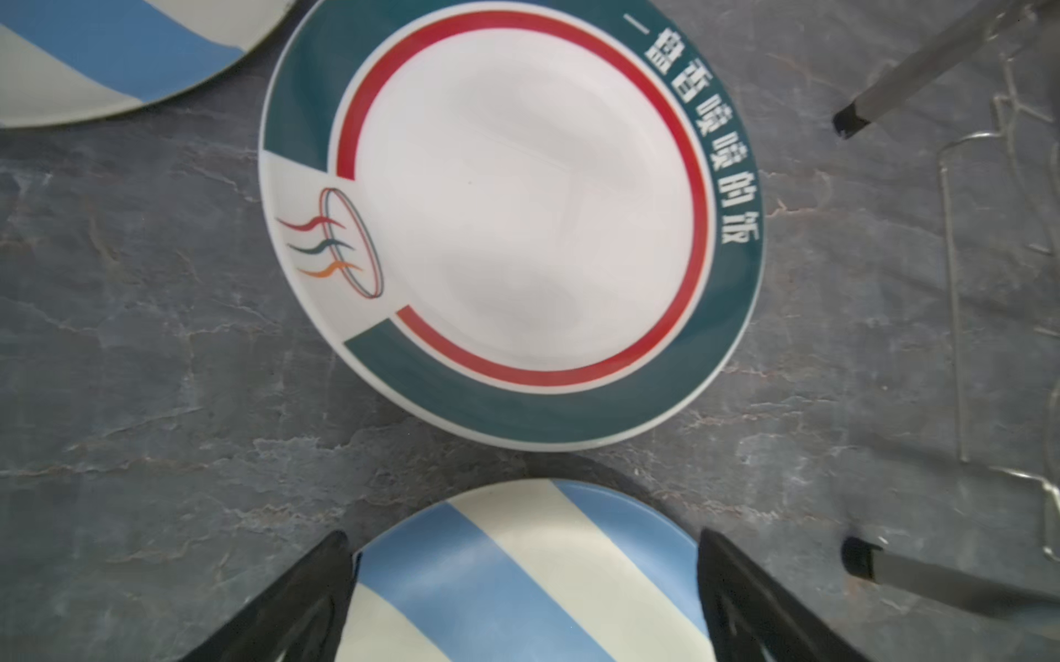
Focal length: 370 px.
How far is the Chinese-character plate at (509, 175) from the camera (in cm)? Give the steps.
Physical size ~ 19.3 cm
Opposite edges: (268, 225), (761, 225)
Size in the image = 761 - 268 = 493 px
Distance = focal length * physical size / size in the image = 370 * 19.3 / 493 = 14.5 cm
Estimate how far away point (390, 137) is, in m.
0.149
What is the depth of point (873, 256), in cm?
21.4
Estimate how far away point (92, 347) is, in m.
0.121
